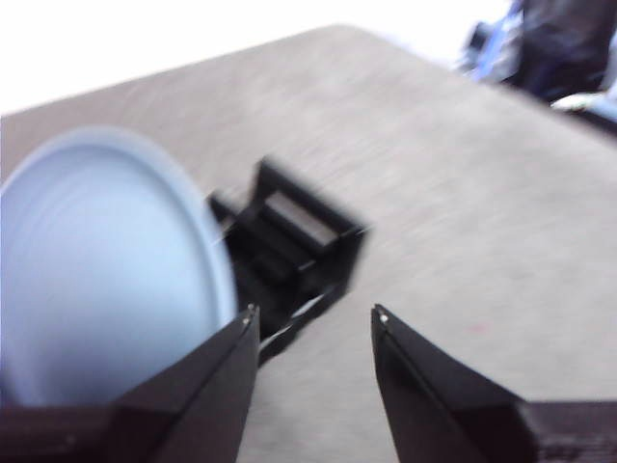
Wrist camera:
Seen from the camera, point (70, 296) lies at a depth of 10.4 in.
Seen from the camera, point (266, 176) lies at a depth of 15.1 in.
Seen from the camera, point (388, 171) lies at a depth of 21.5 in.
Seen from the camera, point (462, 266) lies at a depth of 17.5 in.
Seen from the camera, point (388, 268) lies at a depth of 16.9 in.
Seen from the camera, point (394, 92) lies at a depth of 27.7 in.
